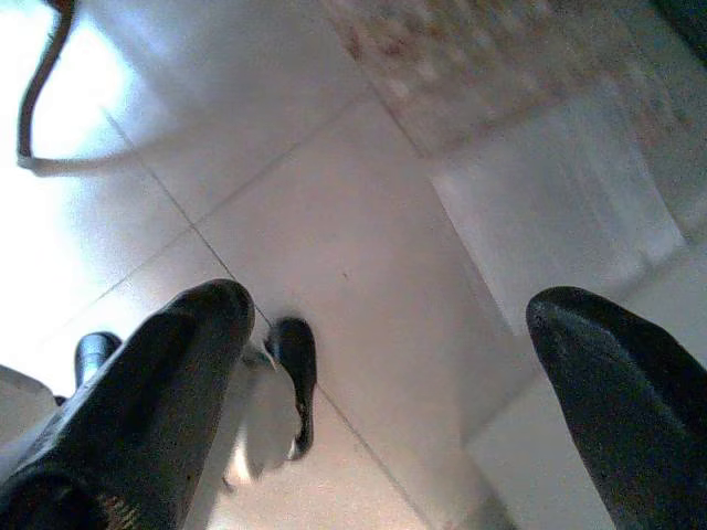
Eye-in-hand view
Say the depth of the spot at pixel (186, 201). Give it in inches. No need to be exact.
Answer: The depth is 25 in.
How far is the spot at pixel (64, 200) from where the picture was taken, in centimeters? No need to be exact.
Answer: I'd estimate 63 cm.
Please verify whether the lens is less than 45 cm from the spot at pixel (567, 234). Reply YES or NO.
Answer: NO
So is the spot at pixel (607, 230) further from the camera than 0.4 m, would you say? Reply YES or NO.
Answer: YES
